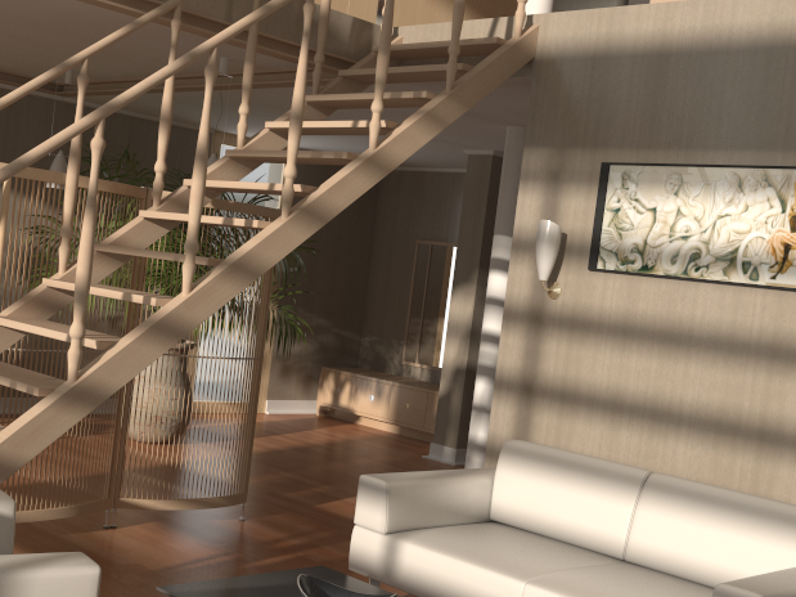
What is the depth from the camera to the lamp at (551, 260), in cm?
524.3
